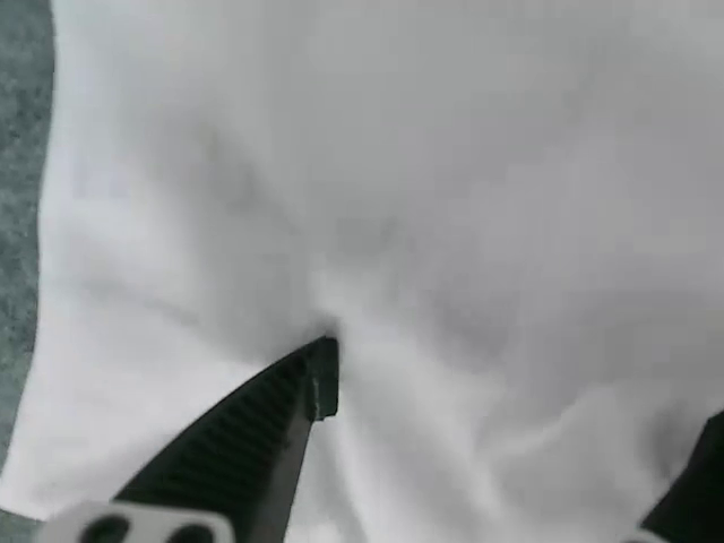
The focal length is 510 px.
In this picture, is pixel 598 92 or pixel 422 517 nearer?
pixel 598 92

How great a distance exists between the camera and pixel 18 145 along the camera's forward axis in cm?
11.4

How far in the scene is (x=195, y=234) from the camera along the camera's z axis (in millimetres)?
119

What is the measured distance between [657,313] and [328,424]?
86 millimetres

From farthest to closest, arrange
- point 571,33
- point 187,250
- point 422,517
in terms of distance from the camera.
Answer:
point 422,517, point 187,250, point 571,33

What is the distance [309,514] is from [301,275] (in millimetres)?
75

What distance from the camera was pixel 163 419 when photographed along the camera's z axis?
141 millimetres

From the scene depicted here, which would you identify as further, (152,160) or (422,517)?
(422,517)

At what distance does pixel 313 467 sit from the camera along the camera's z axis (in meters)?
0.143

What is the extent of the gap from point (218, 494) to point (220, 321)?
0.172ft

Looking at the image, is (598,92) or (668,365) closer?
(598,92)

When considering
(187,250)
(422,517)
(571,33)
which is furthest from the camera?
(422,517)

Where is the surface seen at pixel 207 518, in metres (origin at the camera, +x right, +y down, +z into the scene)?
(-0.024, 0.036, 0.074)

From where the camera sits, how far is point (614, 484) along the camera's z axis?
138mm

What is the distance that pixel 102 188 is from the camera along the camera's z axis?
11.7 centimetres

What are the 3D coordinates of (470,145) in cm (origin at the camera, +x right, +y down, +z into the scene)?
(2.0, -2.7, 10.7)

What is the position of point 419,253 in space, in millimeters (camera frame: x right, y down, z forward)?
(11, -4, 117)

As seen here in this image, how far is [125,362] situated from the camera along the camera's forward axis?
134 mm

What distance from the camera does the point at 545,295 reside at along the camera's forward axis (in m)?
0.118

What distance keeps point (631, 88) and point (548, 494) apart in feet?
0.346

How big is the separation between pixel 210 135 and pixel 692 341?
0.392ft

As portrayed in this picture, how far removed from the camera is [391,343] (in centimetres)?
12.6

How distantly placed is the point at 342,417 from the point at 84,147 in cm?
8.9
